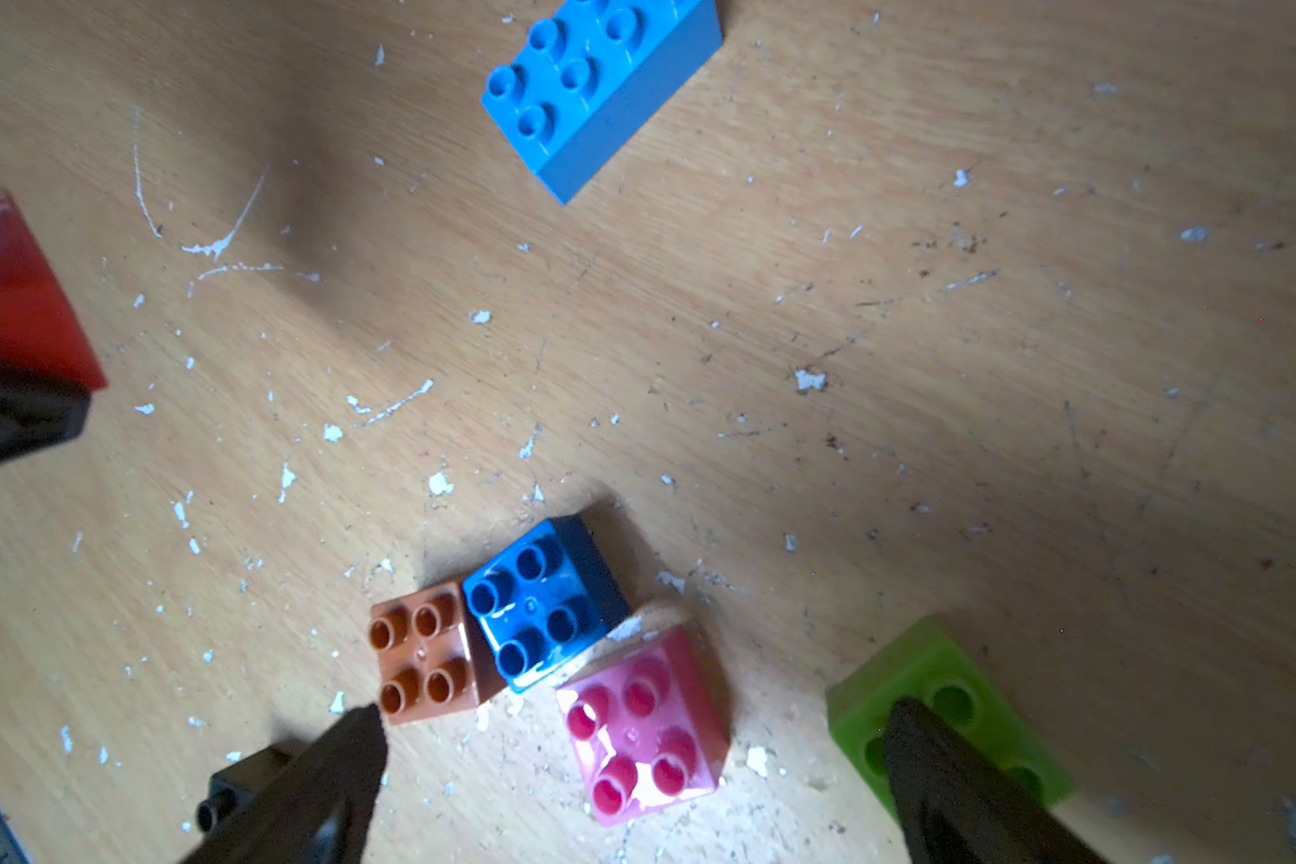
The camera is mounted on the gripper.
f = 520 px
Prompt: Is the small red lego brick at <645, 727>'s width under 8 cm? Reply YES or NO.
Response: YES

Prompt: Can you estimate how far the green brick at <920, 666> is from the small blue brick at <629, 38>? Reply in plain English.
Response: Best guess: 15.5 cm.

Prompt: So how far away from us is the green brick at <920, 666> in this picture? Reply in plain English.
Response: It's roughly 10.5 cm from the lens.

